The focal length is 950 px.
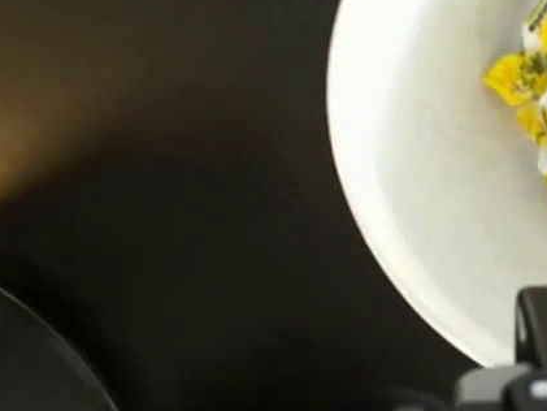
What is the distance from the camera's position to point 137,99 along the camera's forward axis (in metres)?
0.41

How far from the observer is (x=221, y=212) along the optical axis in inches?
15.92

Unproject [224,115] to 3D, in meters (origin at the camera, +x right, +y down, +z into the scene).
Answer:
(-0.018, -0.035, 0.386)

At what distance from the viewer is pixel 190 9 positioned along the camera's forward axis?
1.239ft

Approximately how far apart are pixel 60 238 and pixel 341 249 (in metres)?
0.15

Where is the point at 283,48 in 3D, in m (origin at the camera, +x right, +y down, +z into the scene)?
(0.005, -0.057, 0.361)

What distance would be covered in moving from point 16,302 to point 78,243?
4.6 cm

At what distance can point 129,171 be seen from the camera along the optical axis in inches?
16.66

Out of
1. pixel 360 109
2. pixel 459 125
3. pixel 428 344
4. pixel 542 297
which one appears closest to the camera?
pixel 542 297

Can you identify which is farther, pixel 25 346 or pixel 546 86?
pixel 25 346

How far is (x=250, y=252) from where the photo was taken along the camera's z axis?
40.4cm

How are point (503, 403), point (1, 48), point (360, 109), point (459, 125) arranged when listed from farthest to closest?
point (1, 48) > point (459, 125) > point (360, 109) > point (503, 403)

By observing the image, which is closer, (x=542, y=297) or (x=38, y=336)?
(x=542, y=297)

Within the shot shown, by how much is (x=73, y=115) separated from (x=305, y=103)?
0.374 ft

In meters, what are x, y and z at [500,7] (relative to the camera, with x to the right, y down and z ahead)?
(0.070, -0.061, 0.291)

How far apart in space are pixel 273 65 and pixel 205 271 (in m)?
0.10

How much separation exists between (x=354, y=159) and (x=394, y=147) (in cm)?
1.6

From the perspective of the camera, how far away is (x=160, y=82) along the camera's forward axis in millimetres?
398

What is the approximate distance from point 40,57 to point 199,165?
0.270ft

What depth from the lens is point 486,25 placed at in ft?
0.96

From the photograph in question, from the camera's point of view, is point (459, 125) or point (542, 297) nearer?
point (542, 297)

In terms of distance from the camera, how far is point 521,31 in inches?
11.54

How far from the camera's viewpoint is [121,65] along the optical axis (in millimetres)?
405
